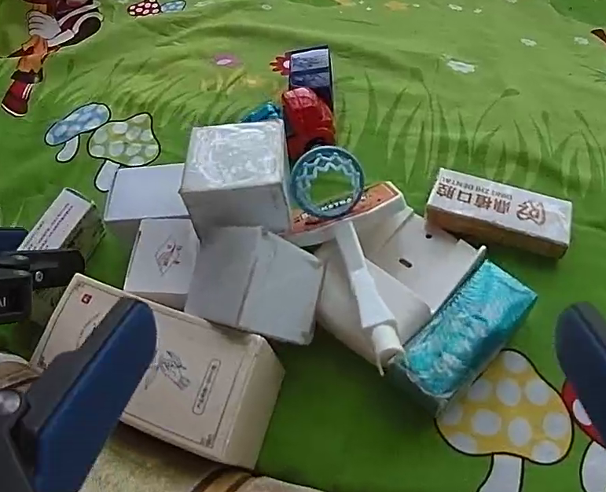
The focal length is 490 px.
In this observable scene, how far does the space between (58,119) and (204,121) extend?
0.407ft

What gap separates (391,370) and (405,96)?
0.649ft

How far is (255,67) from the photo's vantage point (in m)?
0.355

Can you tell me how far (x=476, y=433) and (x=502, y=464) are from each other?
0.064 ft

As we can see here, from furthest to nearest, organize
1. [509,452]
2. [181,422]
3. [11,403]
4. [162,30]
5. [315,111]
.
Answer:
[162,30], [315,111], [509,452], [181,422], [11,403]

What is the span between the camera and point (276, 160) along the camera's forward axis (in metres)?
0.199

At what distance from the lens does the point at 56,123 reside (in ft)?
1.086

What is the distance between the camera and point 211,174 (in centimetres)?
19.9

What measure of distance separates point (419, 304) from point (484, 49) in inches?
9.40

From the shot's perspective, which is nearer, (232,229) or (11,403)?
(11,403)

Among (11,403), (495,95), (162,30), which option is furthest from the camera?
(162,30)

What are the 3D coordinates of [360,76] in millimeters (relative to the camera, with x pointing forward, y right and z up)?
(336, 41, 123)

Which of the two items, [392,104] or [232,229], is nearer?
[232,229]

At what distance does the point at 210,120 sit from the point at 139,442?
0.221 metres

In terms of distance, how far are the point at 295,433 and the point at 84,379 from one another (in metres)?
0.145

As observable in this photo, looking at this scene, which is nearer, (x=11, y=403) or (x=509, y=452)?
(x=11, y=403)

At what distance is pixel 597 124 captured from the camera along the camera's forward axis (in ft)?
0.935

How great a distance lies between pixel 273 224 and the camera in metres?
0.206

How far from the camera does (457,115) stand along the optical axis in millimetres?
305

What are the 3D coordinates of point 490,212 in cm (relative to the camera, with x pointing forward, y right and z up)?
(24.0, 9.8, 1.6)

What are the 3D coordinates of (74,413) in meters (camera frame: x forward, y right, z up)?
(0.079, -0.042, -0.032)

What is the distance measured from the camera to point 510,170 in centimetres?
27.3

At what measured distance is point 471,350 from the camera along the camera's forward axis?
0.194m
